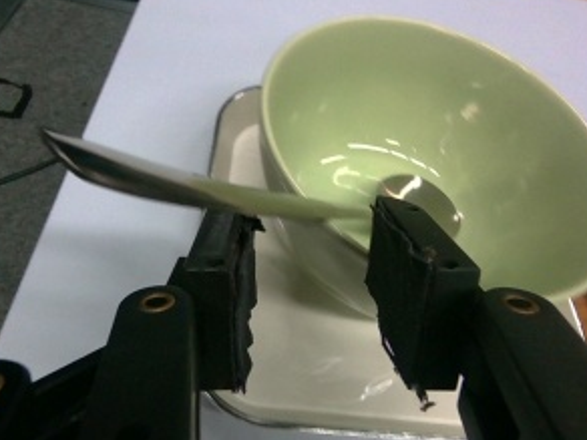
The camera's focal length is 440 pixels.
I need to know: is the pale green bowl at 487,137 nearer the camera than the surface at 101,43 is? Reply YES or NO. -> YES.
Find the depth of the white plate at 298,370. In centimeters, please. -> It's about 15.5 cm away.
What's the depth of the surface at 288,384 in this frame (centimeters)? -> I'd estimate 15.1 cm.
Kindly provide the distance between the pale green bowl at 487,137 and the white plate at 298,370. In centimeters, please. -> Around 12.4 cm, point to point.
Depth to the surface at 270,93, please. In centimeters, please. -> It's 13.7 cm away.
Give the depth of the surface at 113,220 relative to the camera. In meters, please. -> I'd estimate 0.172 m.
